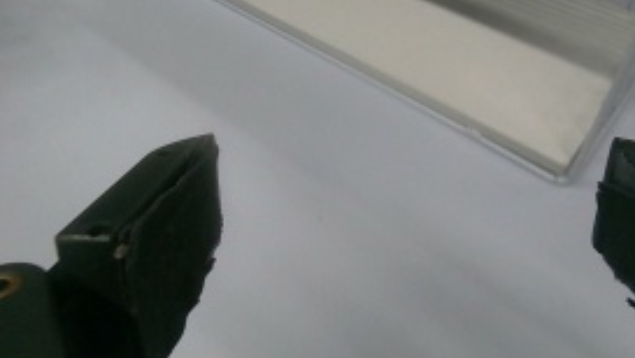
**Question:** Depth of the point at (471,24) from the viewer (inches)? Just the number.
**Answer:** 13.1

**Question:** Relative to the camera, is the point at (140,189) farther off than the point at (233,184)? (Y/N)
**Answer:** N

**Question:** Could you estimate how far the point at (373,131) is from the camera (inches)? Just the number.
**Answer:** 11.9

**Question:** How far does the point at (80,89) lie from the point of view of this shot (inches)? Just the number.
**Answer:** 13.7

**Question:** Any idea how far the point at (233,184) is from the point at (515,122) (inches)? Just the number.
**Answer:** 6.5

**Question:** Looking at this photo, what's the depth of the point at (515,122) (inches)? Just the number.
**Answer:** 11.1

